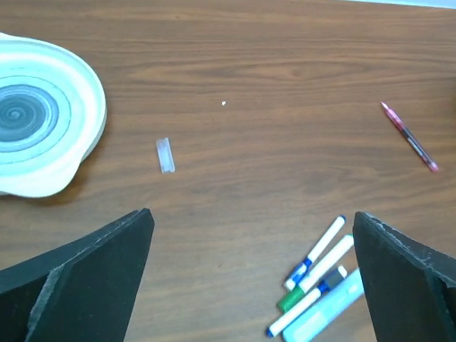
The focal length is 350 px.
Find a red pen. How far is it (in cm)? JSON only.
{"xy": [391, 115], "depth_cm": 51.6}
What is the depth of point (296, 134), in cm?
46.4
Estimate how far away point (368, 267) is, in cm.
12.7
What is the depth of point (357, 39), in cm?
57.3
